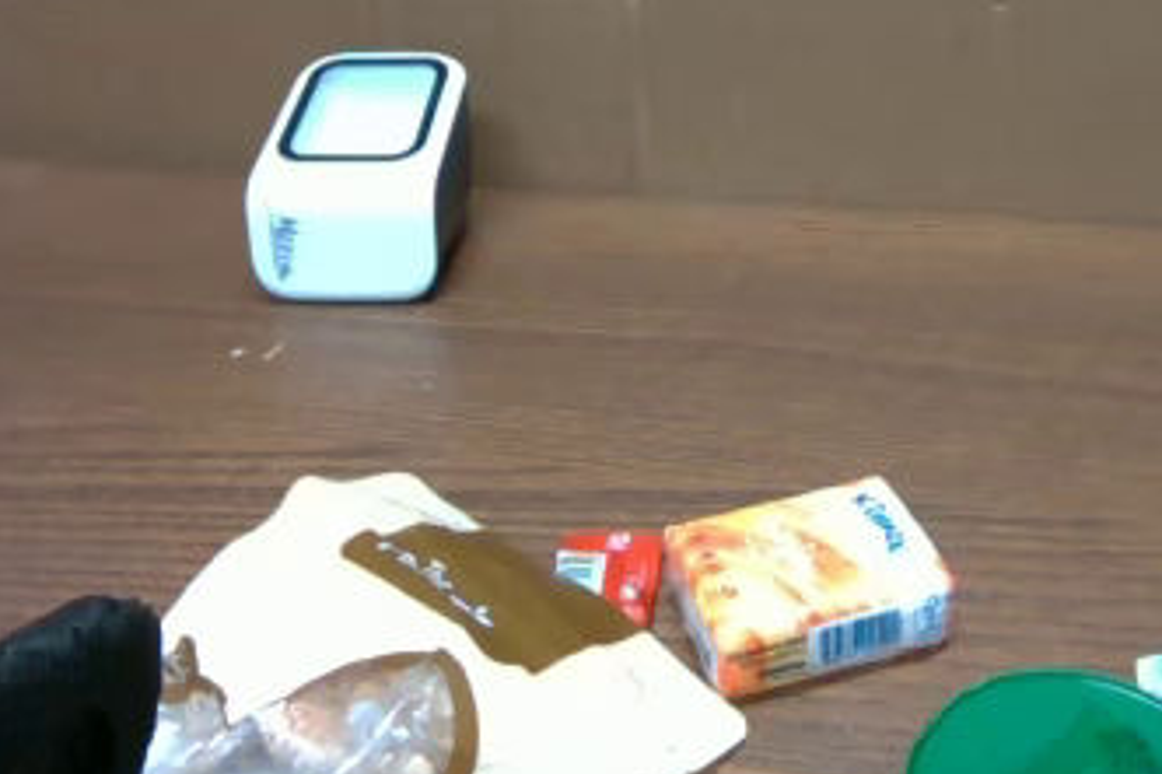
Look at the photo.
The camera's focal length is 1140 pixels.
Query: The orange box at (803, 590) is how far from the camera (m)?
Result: 0.325 meters
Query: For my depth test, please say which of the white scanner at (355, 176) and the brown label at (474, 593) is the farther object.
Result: the white scanner
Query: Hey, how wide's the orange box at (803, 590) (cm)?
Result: 7.7 centimeters
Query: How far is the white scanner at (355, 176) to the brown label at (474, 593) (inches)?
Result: 10.3 inches
